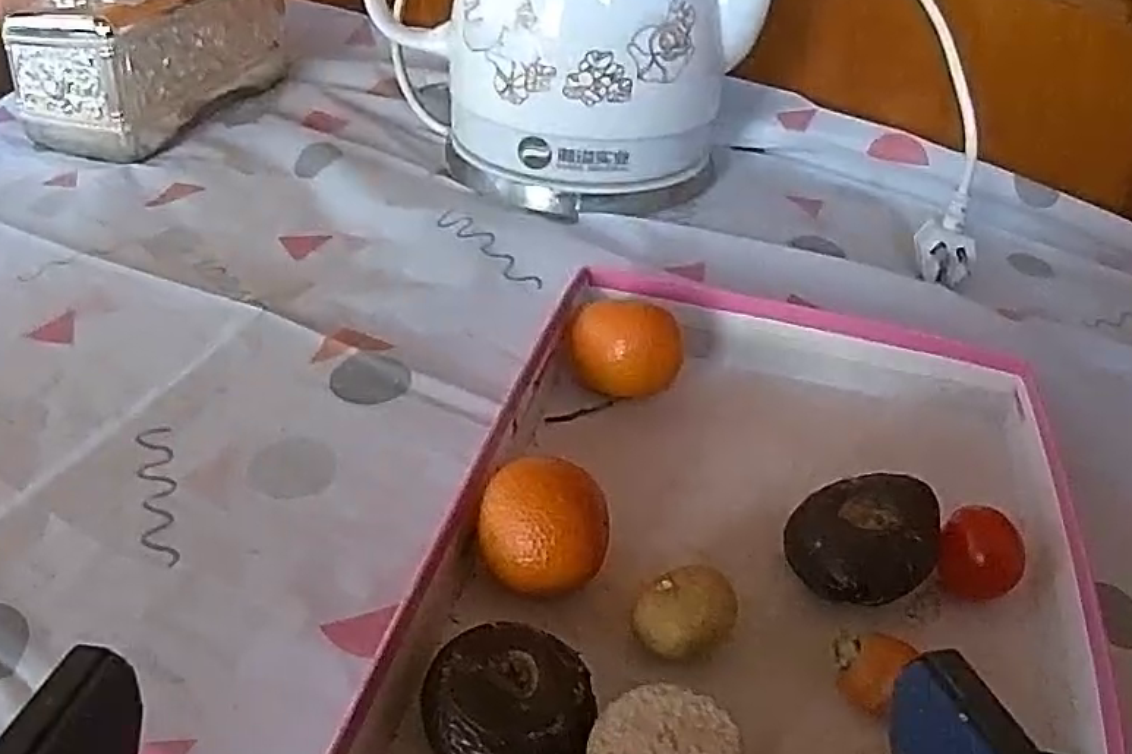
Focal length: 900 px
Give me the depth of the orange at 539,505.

23.8cm, roughly.

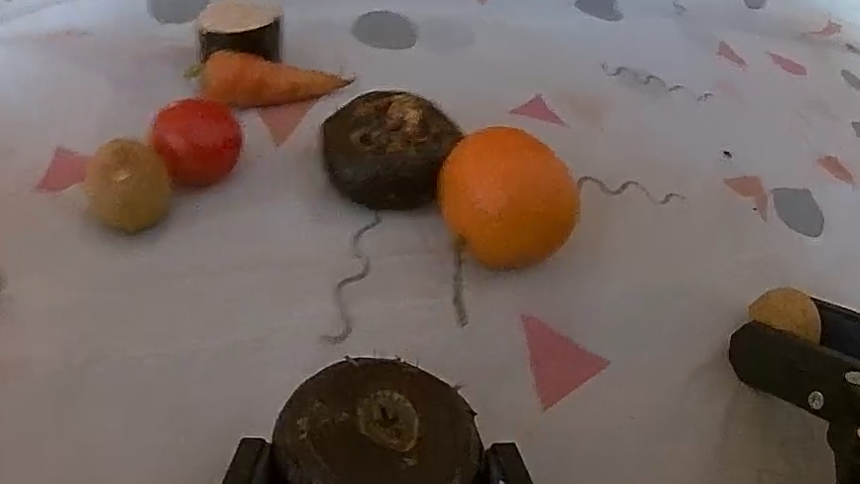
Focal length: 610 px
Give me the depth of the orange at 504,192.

15.4cm, roughly.

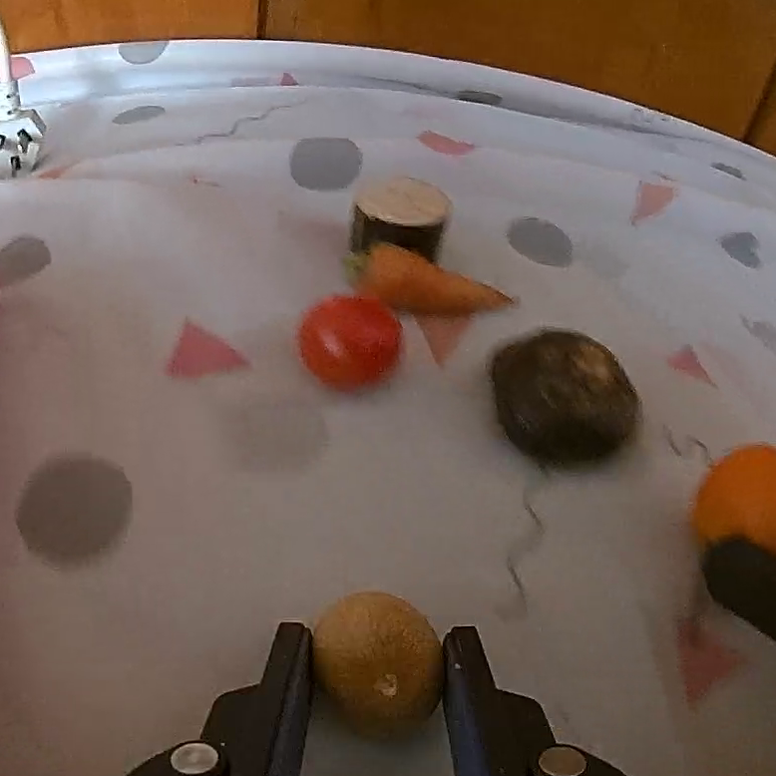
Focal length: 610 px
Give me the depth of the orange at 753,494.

14.0cm, roughly.

